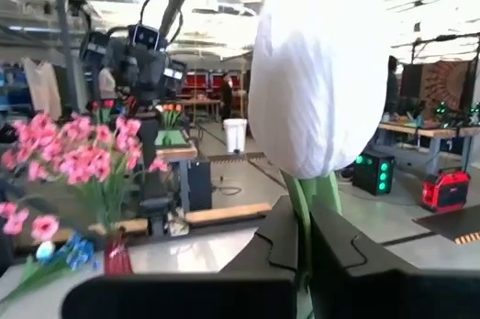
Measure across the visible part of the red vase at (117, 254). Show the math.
True size ≈ 5.5 cm
Edges: (105, 257), (128, 253)
Apparent size = √((128 − 105)² + (257 − 253)²) = 23 px
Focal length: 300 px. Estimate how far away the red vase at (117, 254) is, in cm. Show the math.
Depth = focal length × true size / apparent size = 300 × 5.5 / 23 = 71.7 cm
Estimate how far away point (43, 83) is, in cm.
459.9
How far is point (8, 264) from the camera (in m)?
0.73
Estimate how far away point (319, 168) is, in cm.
8.9
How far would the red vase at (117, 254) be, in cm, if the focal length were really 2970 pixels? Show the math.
Depth = focal length × true size / apparent size = 2970 × 5.5 / 23 = 710.2 cm
